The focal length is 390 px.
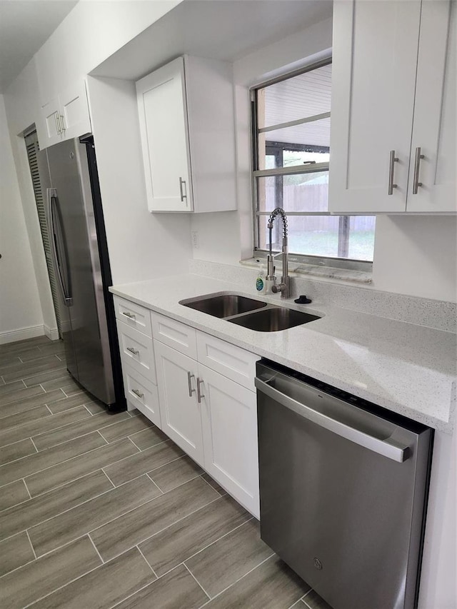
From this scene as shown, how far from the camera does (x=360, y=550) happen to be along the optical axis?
1181mm

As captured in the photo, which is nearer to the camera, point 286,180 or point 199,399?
point 199,399

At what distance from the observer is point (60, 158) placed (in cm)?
254

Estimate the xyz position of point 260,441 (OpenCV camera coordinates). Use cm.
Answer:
(13, 53, 152)

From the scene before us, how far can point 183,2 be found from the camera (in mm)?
1484

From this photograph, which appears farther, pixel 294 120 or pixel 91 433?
pixel 91 433

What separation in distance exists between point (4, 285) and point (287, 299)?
137 inches

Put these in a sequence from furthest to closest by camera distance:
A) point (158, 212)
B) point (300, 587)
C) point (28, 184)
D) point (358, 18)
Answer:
point (28, 184) → point (158, 212) → point (300, 587) → point (358, 18)

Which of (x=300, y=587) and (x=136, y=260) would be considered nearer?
(x=300, y=587)

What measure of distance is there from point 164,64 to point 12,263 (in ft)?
9.69

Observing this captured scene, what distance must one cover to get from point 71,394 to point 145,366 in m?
1.06

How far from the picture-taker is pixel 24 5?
2.25 metres

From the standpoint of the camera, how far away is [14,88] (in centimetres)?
355

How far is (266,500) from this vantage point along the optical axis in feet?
5.08

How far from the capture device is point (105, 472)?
7.21 feet

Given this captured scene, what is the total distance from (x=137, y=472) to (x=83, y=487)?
0.93ft

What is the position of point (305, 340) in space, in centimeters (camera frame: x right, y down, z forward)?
(29, 14, 150)

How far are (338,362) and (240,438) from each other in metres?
0.64

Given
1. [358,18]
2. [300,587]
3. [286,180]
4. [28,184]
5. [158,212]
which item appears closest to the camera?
[358,18]

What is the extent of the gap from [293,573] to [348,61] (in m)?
1.89

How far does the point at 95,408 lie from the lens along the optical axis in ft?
9.43

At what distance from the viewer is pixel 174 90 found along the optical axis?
2.13 metres

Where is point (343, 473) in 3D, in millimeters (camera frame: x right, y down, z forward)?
(348, 510, 1181)
